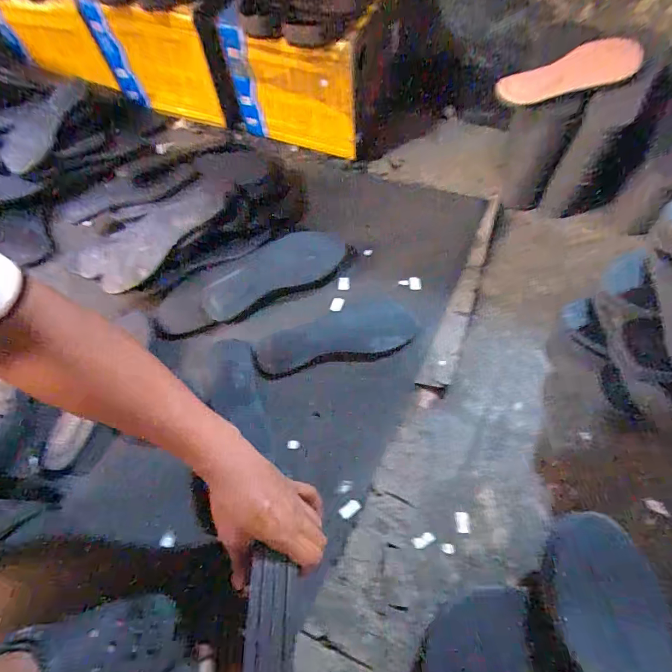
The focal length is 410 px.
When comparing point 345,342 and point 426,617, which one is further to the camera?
point 345,342

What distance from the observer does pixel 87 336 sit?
379 millimetres

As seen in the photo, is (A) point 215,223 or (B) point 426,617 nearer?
(B) point 426,617

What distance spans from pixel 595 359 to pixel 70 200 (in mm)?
962

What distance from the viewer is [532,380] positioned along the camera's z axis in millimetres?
605

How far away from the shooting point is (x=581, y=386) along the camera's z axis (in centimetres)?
57.7

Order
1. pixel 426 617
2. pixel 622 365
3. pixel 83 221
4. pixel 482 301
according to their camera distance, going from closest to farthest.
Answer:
pixel 426 617 → pixel 622 365 → pixel 482 301 → pixel 83 221

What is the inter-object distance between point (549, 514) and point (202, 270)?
2.014ft

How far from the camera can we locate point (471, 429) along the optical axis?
57.8 centimetres

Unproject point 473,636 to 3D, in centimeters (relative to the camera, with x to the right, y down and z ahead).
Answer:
(15.1, 32.9, 45.0)

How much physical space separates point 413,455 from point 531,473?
15.4 centimetres

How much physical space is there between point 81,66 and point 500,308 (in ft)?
3.516

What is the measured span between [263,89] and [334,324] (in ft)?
1.710

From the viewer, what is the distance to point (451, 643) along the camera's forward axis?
0.451 meters

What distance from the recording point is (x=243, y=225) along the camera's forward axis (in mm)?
699

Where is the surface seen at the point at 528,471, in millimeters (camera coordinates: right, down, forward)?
(255, 180, 546)

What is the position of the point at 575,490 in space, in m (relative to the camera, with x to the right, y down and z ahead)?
(0.308, 0.198, 0.528)

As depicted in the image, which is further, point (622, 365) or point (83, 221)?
point (83, 221)

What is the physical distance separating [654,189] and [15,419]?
1033mm

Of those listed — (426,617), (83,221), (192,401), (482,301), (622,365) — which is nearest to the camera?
(192,401)

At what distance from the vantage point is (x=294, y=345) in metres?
0.642

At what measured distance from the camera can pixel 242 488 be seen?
1.320 feet

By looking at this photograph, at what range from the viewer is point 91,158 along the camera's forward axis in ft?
2.818
